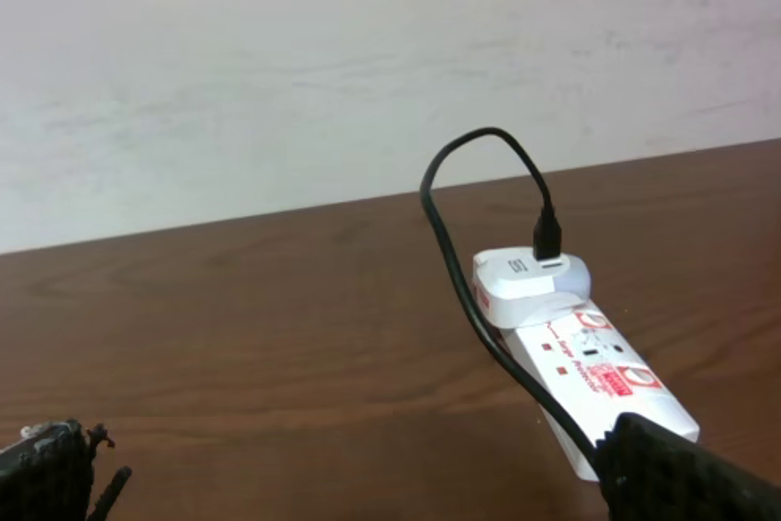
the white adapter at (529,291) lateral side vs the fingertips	Right.
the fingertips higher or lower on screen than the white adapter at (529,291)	Lower.
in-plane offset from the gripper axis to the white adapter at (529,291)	4.7 inches right / 2.7 inches down.
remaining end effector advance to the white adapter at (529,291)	8.8 inches.
